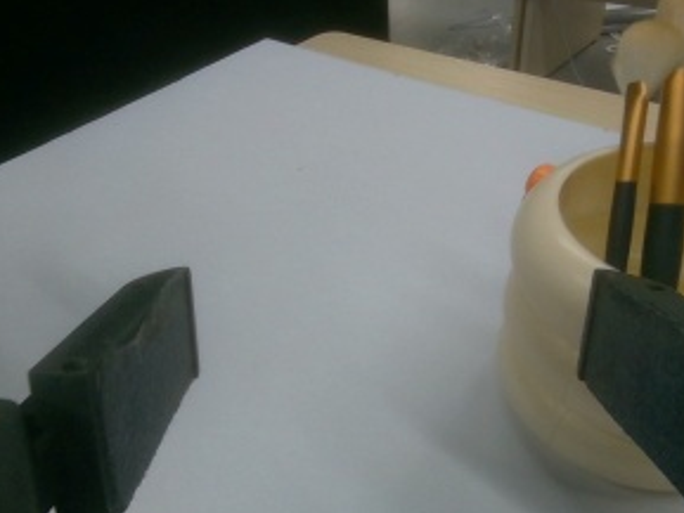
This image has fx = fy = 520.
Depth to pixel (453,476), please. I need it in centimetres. ~20.8 centimetres
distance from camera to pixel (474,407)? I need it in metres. ~0.229 metres
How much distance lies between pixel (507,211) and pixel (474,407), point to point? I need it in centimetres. ~14.4 centimetres
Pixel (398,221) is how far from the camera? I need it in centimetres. ~33.2 centimetres
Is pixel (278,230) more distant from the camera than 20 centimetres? Yes
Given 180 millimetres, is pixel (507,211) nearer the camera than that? No
